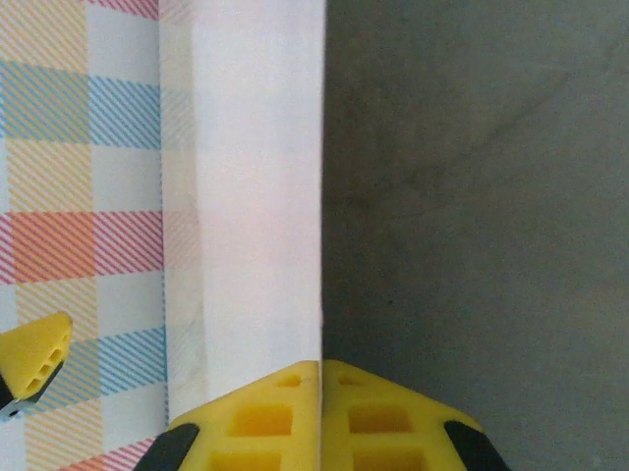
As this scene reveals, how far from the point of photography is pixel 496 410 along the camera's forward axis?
5.43 inches

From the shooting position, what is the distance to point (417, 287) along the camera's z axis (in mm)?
165

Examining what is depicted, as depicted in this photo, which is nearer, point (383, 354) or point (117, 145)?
point (383, 354)

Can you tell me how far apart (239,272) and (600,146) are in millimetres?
253

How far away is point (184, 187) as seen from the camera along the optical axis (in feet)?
1.38

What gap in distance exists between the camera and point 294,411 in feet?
0.23

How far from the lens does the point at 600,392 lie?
11.2 cm

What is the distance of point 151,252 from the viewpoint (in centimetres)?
56.1

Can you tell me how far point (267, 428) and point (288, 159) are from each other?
190mm

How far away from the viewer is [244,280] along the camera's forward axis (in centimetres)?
30.6

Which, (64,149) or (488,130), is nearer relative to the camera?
(488,130)

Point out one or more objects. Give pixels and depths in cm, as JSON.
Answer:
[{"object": "thin sheet", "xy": [260, 196], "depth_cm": 27.5}]

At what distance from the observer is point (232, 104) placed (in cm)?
30.7

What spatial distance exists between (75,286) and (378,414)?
546mm

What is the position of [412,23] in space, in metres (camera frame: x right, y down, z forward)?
(0.043, -0.089, 0.159)

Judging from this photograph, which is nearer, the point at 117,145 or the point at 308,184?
the point at 308,184

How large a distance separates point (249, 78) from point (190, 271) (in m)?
0.22

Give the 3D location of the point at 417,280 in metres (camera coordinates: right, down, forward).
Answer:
(0.046, 0.018, 0.165)
